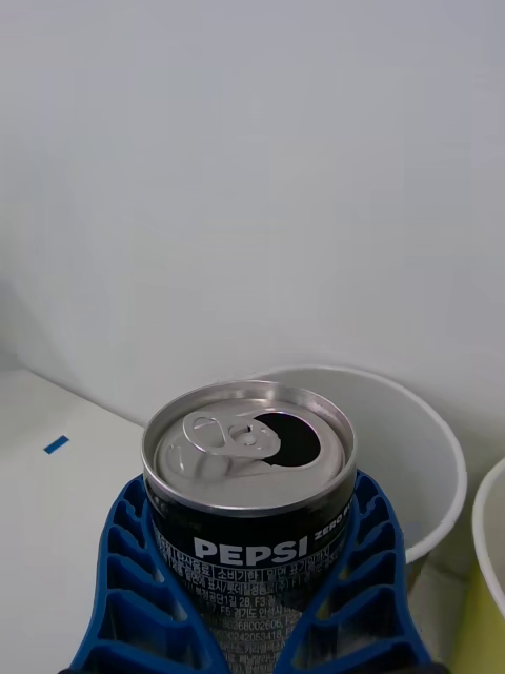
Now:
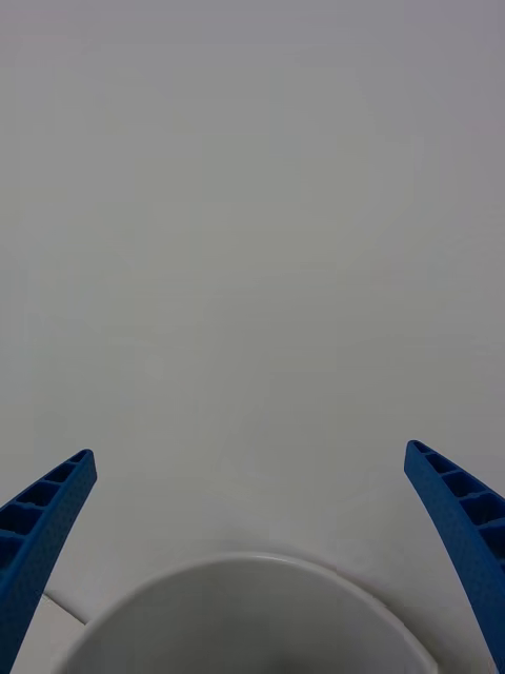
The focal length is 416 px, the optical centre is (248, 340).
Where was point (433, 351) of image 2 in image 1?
[449, 203]
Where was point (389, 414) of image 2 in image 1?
[416, 253]
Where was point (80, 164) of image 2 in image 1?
[171, 75]
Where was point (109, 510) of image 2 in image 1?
[201, 357]
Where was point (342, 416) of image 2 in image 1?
[382, 259]
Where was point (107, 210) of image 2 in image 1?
[196, 113]
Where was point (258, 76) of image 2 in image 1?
out of view
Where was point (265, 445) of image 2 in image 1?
[324, 289]
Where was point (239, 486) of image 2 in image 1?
[304, 322]
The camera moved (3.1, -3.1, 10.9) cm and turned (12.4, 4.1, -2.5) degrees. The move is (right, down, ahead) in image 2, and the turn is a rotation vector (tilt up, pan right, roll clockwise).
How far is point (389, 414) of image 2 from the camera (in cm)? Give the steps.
Match in image 1: (416, 253)
Lens distortion: small
Without the rotation = (416, 253) rotated by (-12.4, -4.1, 2.5) degrees = (381, 352)
Disparity in y = 352 - 414 = -62 px
Pixels from centre = 352 - 340 = 12 px
Depth = (focal length * move down - pixels from centre * move ahead) / disparity = (416 * (-3.1) - 12 * 10.9) / (-62) = (-1289.6 - 130.8) / (-62) = -1420.4 / (-62) = 22.9 cm
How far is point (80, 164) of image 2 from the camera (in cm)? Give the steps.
Match in image 1: (171, 75)
Lens distortion: small
Without the rotation = (171, 75) rotated by (-12.4, -4.1, 2.5) degrees = (158, 182)
Disparity in x = 158 - 80 = 78 px
Pixels from centre = 158 - 248 = -90 px
Depth = (focal length * move right - pixels from centre * move ahead) / disparity = (416 * 3.1 - (-90) * 10.9) / 78 = (1289.6 - (-981)) / 78 = 2270.6 / 78 = 29.1 cm
